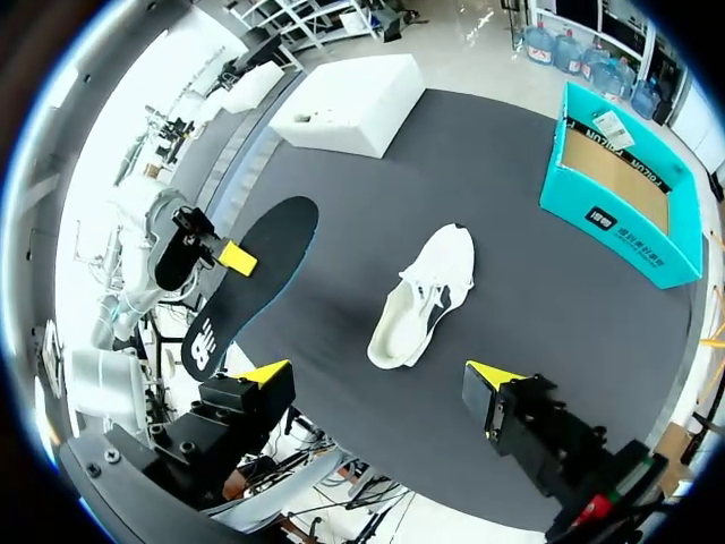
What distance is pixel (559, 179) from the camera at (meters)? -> Roughly 0.28 m
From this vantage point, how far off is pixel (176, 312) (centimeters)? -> Roughly 168 cm
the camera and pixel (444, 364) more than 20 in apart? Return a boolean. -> False
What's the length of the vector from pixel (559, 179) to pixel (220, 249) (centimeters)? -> Roughly 49 cm
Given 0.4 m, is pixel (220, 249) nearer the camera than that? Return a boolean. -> True
